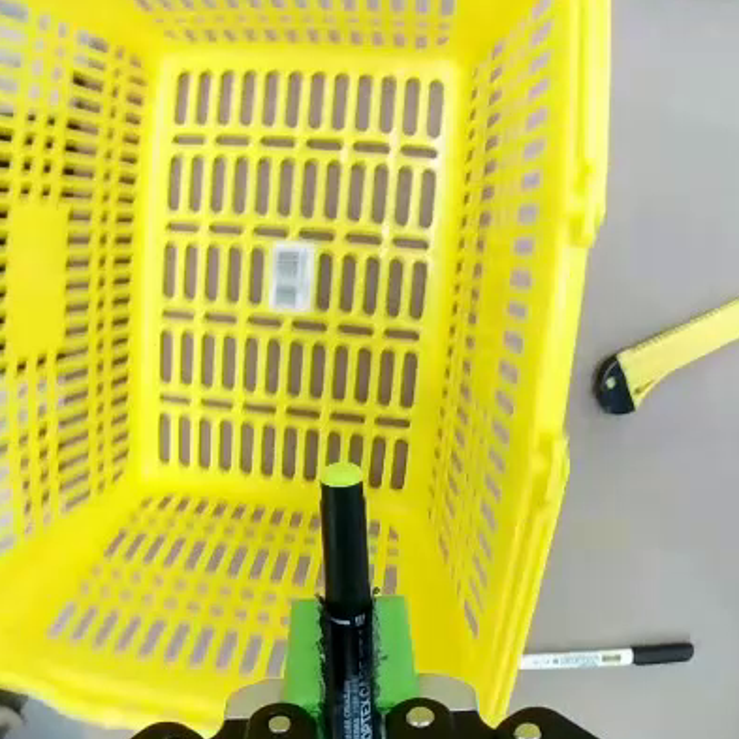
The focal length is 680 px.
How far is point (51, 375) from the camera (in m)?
0.331
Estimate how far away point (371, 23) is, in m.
0.306
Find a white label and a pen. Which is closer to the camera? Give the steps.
White label: at (286, 277), depth ≈ 39.4 cm
Pen: at (346, 600), depth ≈ 13.4 cm
Compare the depths: 13.4 < 39.4
Closer to the camera: pen
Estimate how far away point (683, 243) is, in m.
0.369
